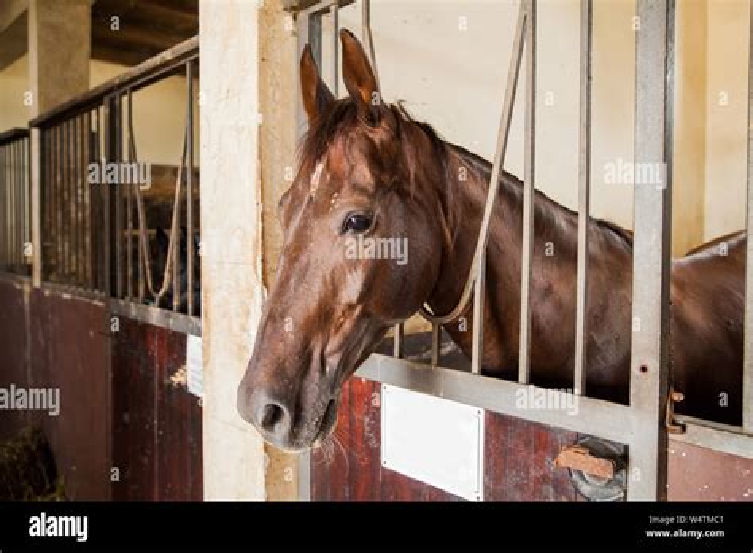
> camera to the brown horse @ (439, 235) distance pls
Measure in feet. Answer in JSON.
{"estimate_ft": 5.1}
> camera to the metal grille @ (118, 194) distance pls
Measure in feet. Answer in JSON.
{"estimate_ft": 10.2}
> camera to the metal bar @ (505, 396) distance pls
Measure in feet. Answer in JSON.
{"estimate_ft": 4.9}
> camera to the metal latch @ (596, 467) distance pls
Measure in feet. Answer in JSON.
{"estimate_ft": 4.4}
> camera to the spot at pixel (70, 145) distance pls
Measure in feet. Answer in JSON.
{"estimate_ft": 12.1}
> camera to the spot at pixel (119, 317) distance pls
Measure in feet. Answer in JSON.
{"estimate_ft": 9.9}
